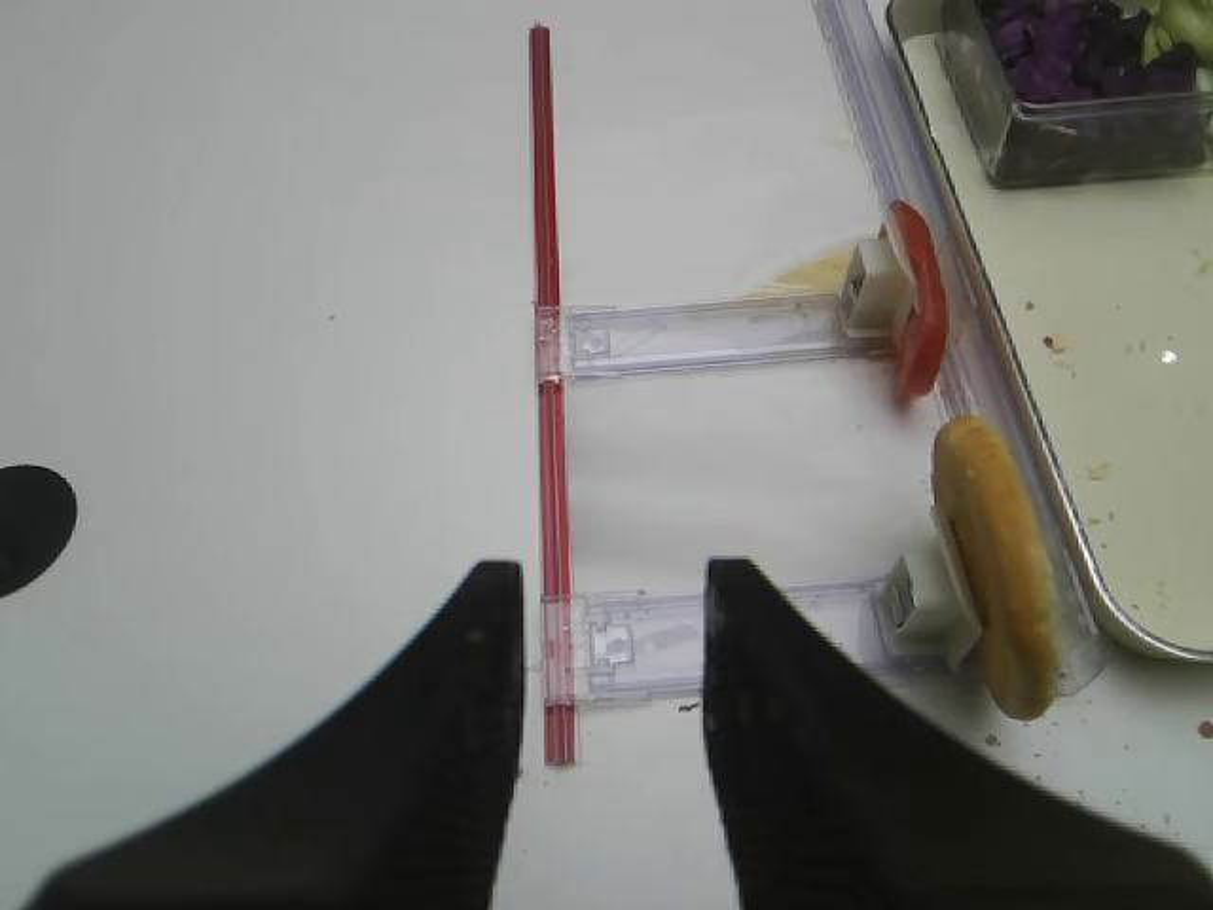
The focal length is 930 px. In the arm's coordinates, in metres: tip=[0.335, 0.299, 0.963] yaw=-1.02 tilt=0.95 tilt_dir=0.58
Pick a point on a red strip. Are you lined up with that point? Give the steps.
Red strip: at (554, 473)
Where the gripper would land if lowered vertically: (638, 853)
Error right in the picture ≈ -0.029 m
Error up in the picture ≈ 0.139 m
Picture right, in the arm's axes = (cos(yaw), sin(yaw)) = (cos(-1.02), sin(-1.02)) = (0.523, -0.852)
Picture up, in the arm's axes = (-sin(yaw), cos(yaw)) = (0.852, 0.523)
Move = error right * picture right + error up * picture up = -0.029 * (0.523, -0.852) + 0.139 * (0.852, 0.523) = (0.103, 0.097) m
New position = tip + move = (0.335, 0.299) + (0.103, 0.097) = (0.438, 0.396) m
Distance to move = sqrt(0.103^2 + 0.097^2) = 0.141 m
Lined up (within 0.02 m)? 0.141 >= 0.02, so no
